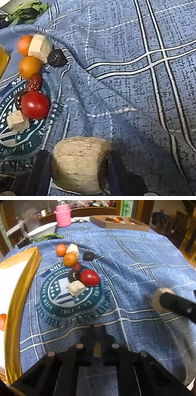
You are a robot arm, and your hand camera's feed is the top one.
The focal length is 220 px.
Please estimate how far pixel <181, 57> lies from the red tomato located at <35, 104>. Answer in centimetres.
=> 15.0 cm
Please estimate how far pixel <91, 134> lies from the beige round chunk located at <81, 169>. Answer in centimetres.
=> 7.3 cm
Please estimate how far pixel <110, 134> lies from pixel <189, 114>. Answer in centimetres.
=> 6.7 cm
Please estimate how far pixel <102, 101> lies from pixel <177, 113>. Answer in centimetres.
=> 6.6 cm
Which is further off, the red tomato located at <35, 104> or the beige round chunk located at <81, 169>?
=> The red tomato
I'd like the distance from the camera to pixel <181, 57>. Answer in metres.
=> 0.180 m
